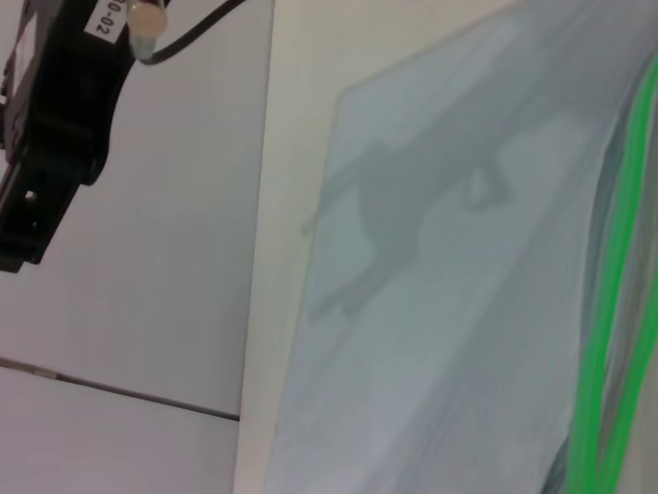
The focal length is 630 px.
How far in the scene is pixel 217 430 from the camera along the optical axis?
39.7 cm

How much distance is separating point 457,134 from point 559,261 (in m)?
0.092

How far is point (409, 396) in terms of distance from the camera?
0.934 feet

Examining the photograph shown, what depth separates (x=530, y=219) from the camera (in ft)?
0.836

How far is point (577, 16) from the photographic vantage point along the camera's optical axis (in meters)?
0.262

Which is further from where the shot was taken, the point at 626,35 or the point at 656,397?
the point at 626,35

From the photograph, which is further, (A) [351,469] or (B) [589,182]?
(A) [351,469]

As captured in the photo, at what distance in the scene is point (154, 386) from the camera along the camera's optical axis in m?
0.376

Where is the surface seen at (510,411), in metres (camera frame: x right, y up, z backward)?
(0.067, -0.061, -0.237)

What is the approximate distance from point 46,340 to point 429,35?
0.264 m

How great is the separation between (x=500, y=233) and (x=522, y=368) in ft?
0.190

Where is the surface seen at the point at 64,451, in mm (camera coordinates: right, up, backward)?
(-138, -107, -332)

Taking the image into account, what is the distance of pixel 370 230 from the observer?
0.342m

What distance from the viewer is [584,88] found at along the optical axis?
25.1 cm

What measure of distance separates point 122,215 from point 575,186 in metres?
0.269

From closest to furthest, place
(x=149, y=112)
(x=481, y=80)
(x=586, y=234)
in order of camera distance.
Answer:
(x=586, y=234) → (x=481, y=80) → (x=149, y=112)

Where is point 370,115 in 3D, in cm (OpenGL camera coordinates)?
(2.4, 7.7, -37.4)

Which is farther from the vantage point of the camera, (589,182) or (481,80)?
(481,80)

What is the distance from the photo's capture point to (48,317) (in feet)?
1.132

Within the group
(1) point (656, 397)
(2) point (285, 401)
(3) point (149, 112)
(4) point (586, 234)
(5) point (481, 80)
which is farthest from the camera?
(3) point (149, 112)

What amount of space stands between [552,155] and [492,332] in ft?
0.244

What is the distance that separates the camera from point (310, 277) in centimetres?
37.8

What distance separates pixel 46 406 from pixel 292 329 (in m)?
0.138
